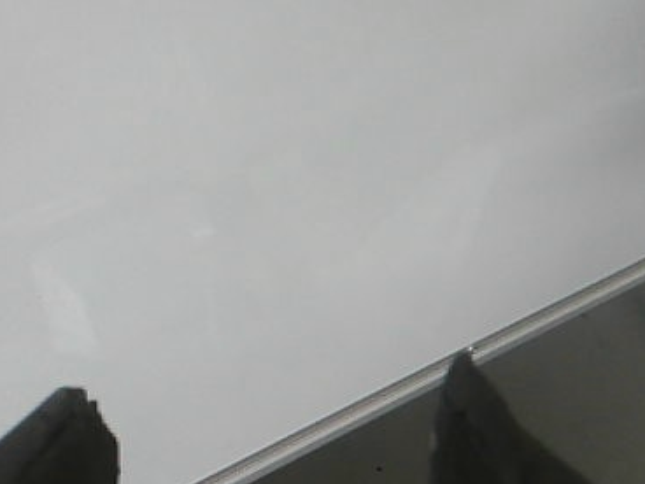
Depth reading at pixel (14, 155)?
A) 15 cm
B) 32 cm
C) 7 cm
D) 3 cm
B
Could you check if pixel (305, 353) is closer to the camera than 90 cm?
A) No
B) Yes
B
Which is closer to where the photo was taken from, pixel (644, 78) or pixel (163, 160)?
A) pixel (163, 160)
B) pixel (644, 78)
A
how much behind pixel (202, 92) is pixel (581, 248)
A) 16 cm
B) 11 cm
A
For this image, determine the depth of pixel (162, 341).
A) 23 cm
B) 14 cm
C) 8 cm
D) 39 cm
D
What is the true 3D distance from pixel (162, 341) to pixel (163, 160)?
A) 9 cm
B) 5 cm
A
